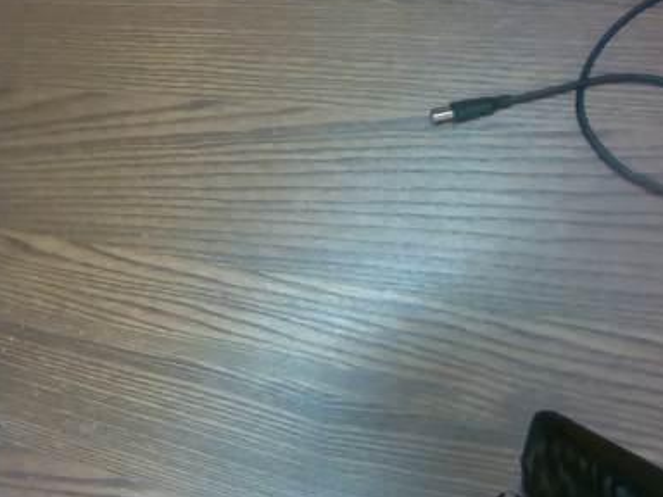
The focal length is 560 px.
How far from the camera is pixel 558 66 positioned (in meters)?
0.374

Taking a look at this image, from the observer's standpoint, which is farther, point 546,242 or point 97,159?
point 97,159

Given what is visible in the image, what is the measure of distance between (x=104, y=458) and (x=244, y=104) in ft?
0.913

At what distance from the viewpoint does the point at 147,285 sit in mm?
400

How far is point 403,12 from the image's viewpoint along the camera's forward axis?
0.391 m

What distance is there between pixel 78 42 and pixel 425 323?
0.345 metres

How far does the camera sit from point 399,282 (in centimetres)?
37.6

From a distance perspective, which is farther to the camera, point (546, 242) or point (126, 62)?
point (126, 62)

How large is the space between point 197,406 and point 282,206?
15.3 centimetres

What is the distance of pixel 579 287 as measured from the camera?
0.361 m

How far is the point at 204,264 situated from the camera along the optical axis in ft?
1.296

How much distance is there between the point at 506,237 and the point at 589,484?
29.7 cm

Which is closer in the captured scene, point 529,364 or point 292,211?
point 529,364

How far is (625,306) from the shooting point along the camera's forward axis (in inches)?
14.06

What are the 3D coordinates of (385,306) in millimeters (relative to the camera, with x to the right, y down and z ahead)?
(34, 38, 376)

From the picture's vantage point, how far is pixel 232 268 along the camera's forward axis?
39.2 centimetres

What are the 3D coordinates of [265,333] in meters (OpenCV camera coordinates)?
(-0.047, 0.059, 0.385)
